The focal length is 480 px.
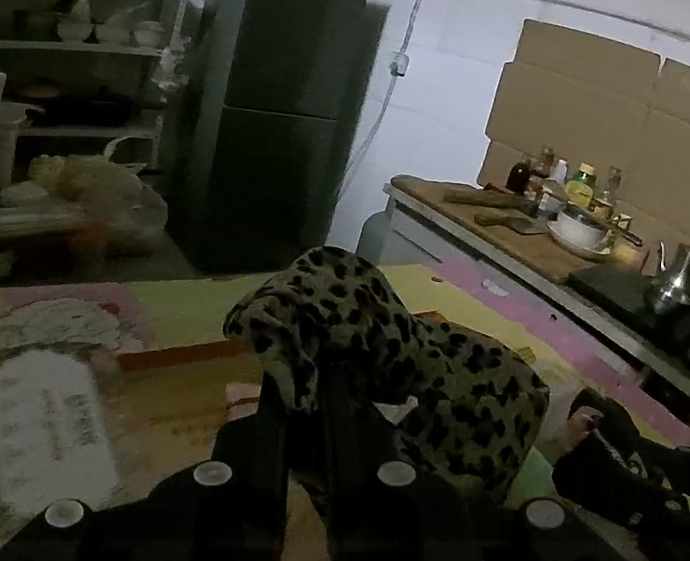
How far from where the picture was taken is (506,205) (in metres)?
1.402

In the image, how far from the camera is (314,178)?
7.265 feet

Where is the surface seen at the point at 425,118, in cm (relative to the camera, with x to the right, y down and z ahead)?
(35.1, -68.2, 193.8)

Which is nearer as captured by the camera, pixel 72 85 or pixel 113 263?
pixel 113 263

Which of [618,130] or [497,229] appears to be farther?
[618,130]

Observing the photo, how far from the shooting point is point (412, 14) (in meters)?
1.901

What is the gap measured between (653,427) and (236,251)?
194.0 centimetres

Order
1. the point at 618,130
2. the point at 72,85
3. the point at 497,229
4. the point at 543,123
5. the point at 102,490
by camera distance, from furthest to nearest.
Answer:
the point at 72,85 → the point at 543,123 → the point at 618,130 → the point at 497,229 → the point at 102,490

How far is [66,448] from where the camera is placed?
17.9cm

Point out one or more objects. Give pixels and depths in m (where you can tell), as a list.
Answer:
- counter [507, 241]: 1.102 m
- dark fridge [289, 108]: 1.927 m
- kettle [675, 284]
- blurred white printed sheet [47, 429]: 0.183 m
- leopard-print cloth [390, 359]: 0.129 m

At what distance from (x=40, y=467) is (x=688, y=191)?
155.6 centimetres

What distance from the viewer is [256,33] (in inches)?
65.45

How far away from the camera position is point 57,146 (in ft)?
5.224

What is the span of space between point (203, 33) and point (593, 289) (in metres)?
1.871

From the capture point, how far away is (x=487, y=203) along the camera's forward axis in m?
1.359

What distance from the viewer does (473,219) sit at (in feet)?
3.841

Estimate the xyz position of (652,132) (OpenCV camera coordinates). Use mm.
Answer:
(961, -436, 1210)

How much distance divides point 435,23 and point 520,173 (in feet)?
2.610
